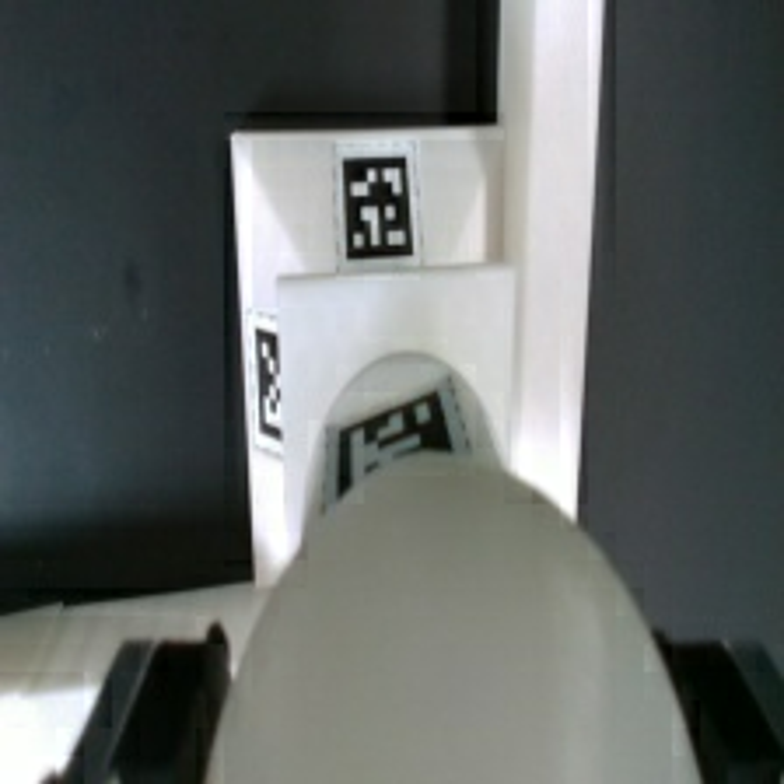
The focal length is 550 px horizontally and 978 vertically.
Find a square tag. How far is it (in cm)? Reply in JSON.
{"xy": [376, 183], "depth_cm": 16.5}
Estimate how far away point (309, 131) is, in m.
0.176
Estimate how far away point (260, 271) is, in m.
0.164
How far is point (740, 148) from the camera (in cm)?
20.0
